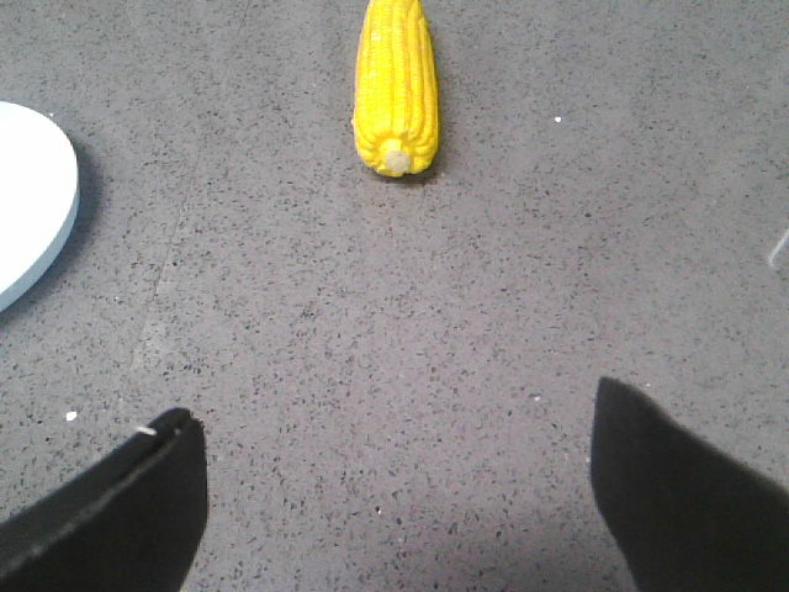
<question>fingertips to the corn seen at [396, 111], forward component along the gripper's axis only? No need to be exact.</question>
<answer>Still 10 inches.</answer>
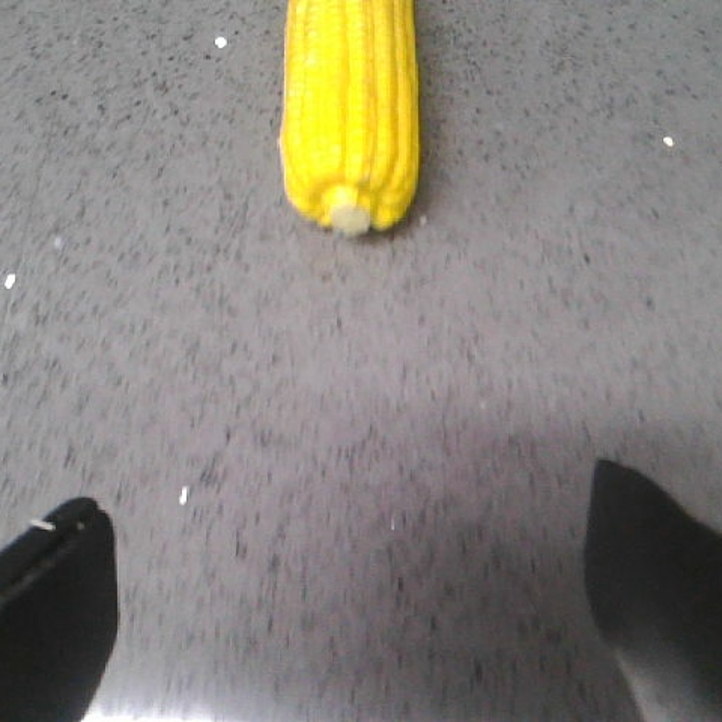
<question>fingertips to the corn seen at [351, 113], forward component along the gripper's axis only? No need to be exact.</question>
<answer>Still 7 inches.</answer>
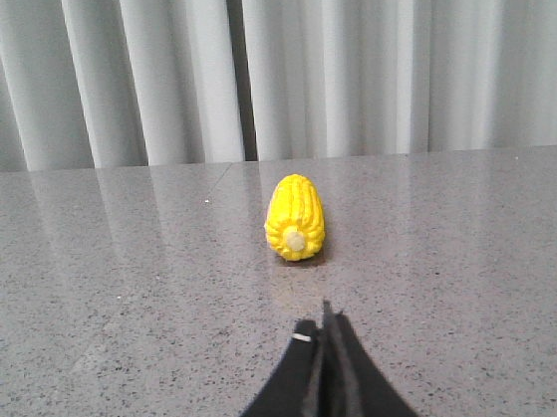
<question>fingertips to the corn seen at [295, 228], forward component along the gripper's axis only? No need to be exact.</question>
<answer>Still 10 inches.</answer>
